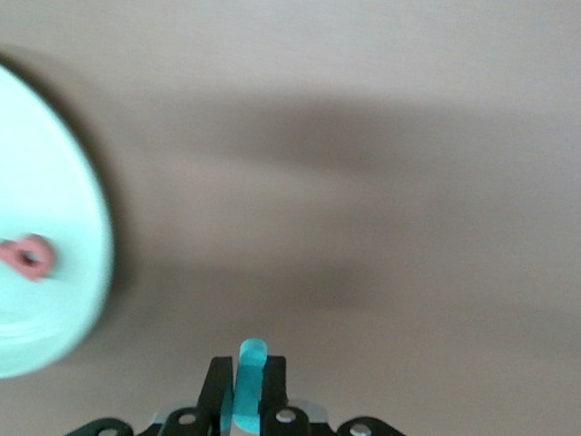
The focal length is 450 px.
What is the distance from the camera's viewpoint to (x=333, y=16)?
0.210 metres

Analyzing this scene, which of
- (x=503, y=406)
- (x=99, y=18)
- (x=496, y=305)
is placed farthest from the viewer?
(x=503, y=406)

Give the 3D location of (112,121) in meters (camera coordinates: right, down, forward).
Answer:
(-0.095, -0.051, 0.232)

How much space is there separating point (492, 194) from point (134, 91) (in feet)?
0.634

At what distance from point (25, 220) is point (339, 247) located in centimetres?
17.9

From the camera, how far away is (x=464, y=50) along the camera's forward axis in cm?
21.2

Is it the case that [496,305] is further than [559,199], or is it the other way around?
[496,305]

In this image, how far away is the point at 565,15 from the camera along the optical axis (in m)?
0.204

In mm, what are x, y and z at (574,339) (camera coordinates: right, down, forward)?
(161, 69, 258)

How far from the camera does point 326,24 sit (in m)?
0.212

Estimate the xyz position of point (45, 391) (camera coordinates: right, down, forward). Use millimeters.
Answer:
(-167, 118, 296)

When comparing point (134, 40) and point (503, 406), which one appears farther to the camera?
point (503, 406)

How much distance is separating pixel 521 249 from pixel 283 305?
134 millimetres

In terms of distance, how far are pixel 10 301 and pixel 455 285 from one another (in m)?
0.264

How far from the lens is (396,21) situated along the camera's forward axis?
20.9cm

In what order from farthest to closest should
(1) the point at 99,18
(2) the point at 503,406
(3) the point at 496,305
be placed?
(2) the point at 503,406 → (3) the point at 496,305 → (1) the point at 99,18

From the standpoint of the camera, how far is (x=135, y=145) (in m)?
0.236

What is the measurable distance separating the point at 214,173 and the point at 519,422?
0.240 metres

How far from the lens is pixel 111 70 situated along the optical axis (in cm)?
22.4

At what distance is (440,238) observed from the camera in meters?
0.243

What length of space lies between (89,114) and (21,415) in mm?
223

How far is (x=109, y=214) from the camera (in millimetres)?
250
